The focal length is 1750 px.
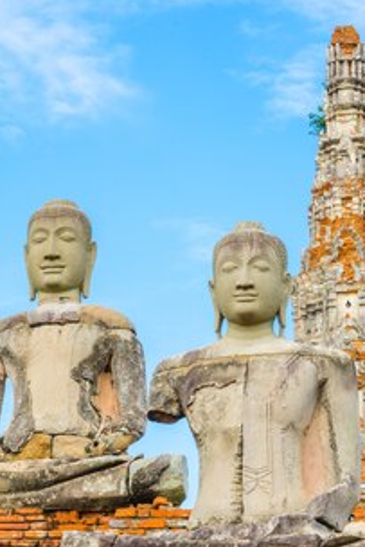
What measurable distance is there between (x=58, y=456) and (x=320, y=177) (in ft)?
127

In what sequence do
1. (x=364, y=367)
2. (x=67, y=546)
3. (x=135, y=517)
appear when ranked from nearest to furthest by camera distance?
(x=67, y=546) → (x=135, y=517) → (x=364, y=367)

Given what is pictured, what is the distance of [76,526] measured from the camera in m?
10.1

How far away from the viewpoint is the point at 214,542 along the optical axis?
7.35m

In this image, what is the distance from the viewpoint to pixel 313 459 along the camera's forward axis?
820 cm

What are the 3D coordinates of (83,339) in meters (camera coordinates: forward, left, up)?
(10.97, 0.62, -0.41)

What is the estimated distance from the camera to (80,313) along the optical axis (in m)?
11.1

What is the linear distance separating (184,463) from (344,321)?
35173 mm

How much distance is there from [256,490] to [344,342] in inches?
1449

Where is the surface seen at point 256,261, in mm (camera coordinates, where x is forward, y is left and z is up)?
(8614, -364, 58)

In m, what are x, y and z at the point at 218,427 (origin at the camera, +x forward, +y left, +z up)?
(8.18, -0.17, -0.72)

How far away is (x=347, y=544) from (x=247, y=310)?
163 cm

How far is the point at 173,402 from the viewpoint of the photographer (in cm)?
849

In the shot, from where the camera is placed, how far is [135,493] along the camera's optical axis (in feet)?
33.7

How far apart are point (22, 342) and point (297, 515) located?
388 cm

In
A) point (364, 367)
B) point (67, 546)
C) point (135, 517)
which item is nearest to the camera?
point (67, 546)

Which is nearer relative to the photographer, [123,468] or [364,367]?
[123,468]

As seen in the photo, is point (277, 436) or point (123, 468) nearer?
point (277, 436)

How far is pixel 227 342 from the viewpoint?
8.50 m

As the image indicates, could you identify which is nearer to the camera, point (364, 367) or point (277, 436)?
point (277, 436)

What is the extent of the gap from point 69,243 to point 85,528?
2021mm

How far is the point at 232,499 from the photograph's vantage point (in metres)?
8.04

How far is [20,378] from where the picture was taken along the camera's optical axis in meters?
11.0
